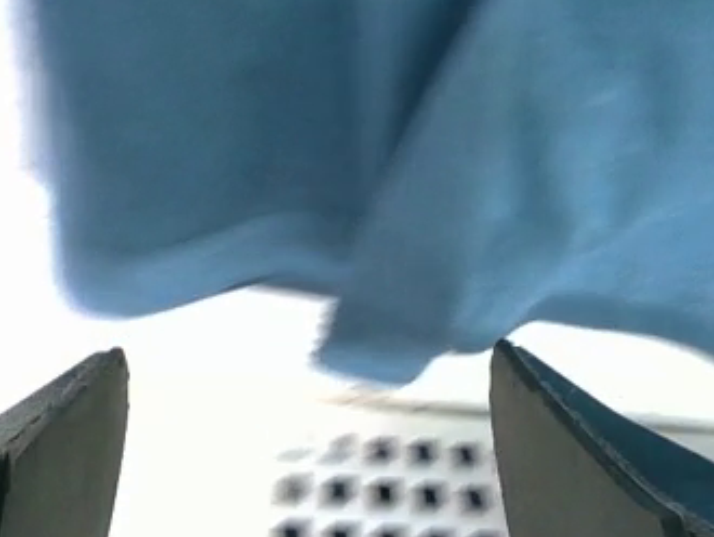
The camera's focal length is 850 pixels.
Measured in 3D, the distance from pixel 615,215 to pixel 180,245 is 0.08 meters.
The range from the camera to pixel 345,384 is 0.22 meters.
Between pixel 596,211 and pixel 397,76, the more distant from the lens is pixel 596,211.
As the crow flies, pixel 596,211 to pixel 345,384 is 0.08 meters.
